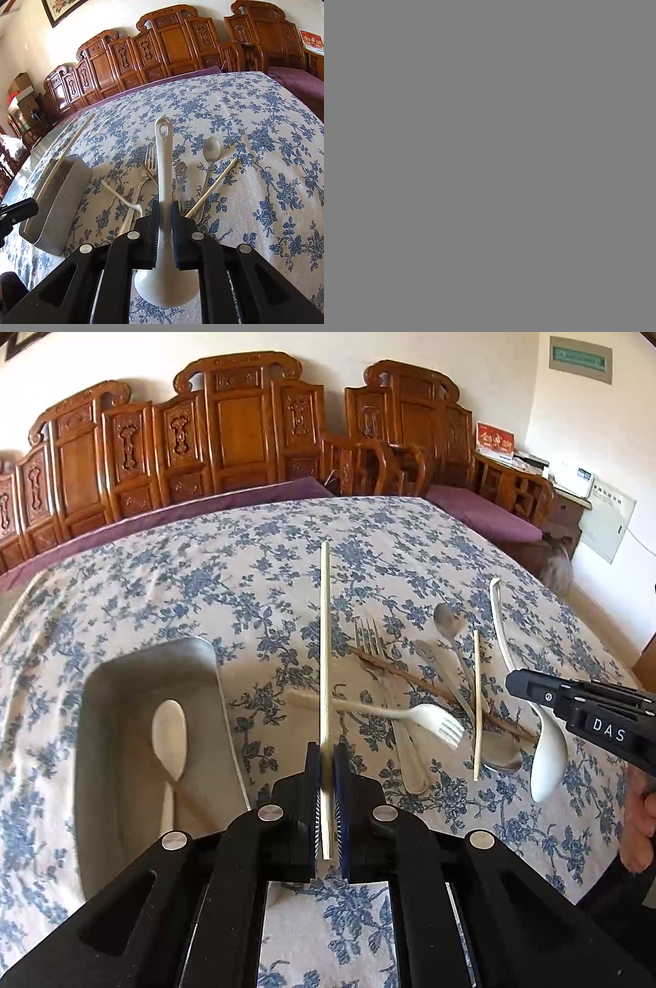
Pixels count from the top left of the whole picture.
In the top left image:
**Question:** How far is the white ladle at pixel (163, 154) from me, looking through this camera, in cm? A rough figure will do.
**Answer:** 11 cm from the camera.

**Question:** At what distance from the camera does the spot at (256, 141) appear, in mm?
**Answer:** About 226 mm from the camera.

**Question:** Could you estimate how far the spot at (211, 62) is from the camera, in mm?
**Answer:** Depth: 988 mm.

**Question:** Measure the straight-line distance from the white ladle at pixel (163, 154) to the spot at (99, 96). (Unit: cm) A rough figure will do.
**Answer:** My estimate is 156 cm.

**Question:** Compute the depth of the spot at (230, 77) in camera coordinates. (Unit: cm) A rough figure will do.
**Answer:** It's about 48 cm away.

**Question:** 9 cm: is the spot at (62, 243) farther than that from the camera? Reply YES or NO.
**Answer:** YES

